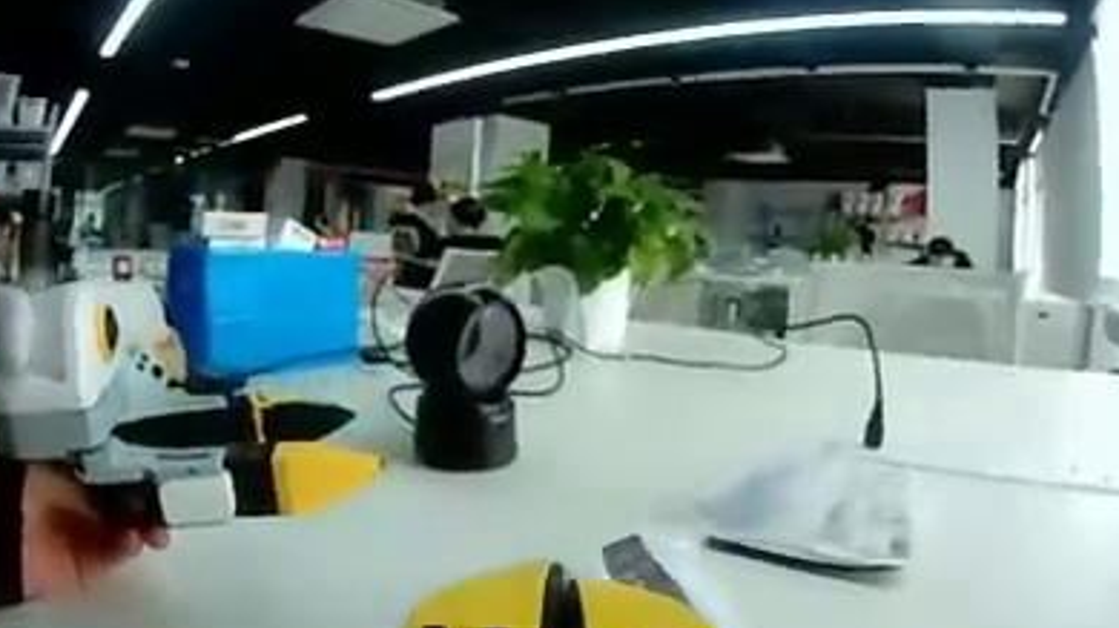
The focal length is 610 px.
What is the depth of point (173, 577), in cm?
22.8
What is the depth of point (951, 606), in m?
0.240
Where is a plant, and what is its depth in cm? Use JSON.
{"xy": [592, 216], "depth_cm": 90.7}
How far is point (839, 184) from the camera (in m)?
5.238
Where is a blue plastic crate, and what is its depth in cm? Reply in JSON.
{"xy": [248, 308], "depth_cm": 60.9}
